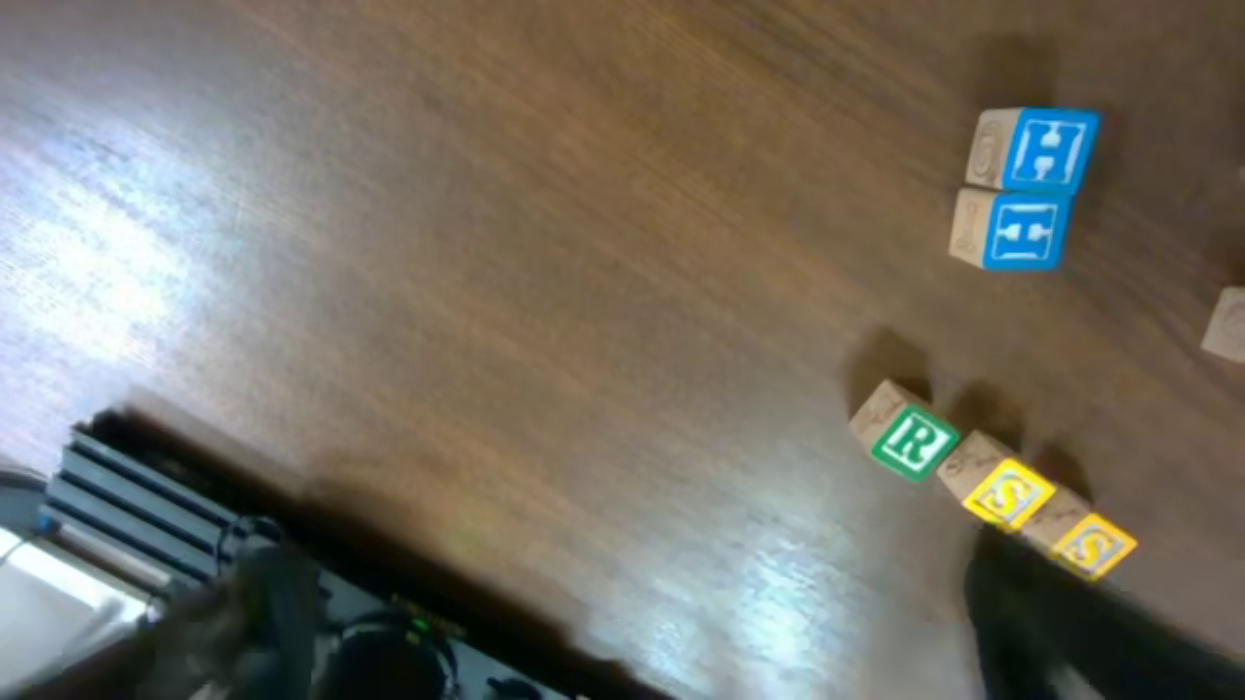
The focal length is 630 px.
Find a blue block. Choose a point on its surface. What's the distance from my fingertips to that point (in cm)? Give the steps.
Where the fingertips would meet: pixel (616, 576), depth: about 9.5 cm
Blue block: pixel (1057, 133), depth: about 24.0 cm
Ahead = object depth - fingertip depth = 24.0 - 9.5 = 14.5 cm
Right of the fingertips: about 16.8 cm
Down from the fingertips: about -11.8 cm
Total distance = sqrt(ahead^2 + right^2 + down^2) = sqrt(14.5^2 + 16.8^2 + (-11.8)^2) = 25.1 cm
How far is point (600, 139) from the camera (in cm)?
27.9
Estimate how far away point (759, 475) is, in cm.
32.5
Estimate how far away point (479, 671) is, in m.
0.352
